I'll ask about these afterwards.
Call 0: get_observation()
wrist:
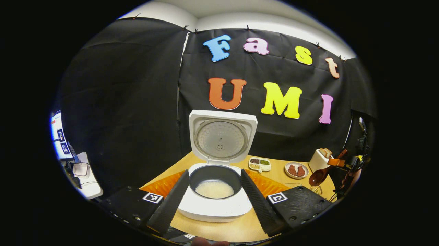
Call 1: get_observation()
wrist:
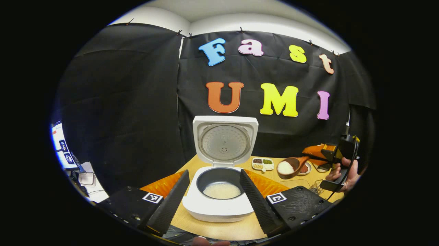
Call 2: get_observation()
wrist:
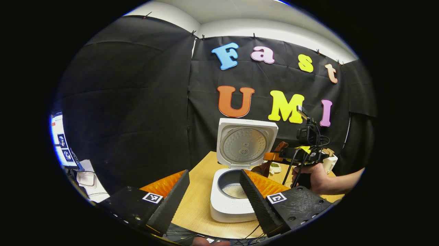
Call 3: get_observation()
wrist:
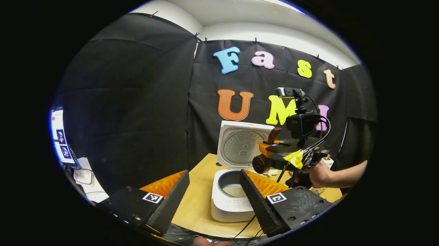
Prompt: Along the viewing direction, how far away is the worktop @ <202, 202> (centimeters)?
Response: 34.7 cm.

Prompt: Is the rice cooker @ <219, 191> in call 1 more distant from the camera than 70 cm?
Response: No.

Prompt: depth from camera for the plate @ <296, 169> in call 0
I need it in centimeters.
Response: 52.9 cm.

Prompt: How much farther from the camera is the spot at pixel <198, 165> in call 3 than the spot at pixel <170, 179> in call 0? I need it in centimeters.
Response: 55.2 cm.

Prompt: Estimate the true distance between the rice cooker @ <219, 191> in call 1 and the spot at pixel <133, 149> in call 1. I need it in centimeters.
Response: 65.8 cm.

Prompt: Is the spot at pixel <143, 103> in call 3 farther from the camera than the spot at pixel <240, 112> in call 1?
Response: No.

